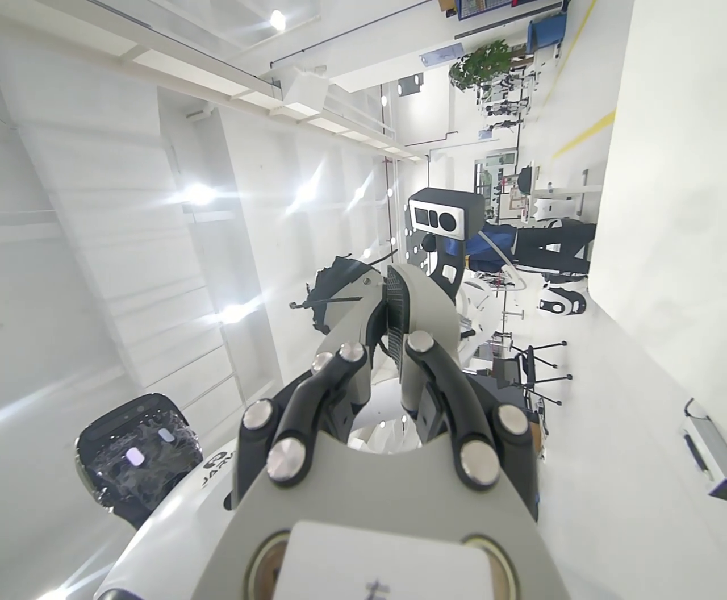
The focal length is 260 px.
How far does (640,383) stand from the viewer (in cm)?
155.4

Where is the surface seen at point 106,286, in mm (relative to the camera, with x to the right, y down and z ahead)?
(-2710, 58, 2459)

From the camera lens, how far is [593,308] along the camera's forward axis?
2.334 metres

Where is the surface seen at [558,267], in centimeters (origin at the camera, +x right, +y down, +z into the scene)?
(138.0, -10.2, 201.0)

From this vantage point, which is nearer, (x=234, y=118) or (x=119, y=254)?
(x=119, y=254)

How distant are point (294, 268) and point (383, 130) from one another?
4.347 meters

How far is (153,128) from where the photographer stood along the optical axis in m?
2.827

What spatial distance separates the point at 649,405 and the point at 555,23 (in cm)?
476.5

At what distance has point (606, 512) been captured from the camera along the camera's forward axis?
1.803m

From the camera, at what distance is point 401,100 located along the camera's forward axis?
21.865 feet

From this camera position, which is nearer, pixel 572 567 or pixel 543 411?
pixel 572 567

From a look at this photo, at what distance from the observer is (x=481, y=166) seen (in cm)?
638.3

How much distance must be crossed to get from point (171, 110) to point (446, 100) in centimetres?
572.5

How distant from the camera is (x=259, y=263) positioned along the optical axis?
13.244ft

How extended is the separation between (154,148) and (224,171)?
843mm

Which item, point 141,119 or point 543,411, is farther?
point 543,411

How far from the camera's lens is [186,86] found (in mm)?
2687
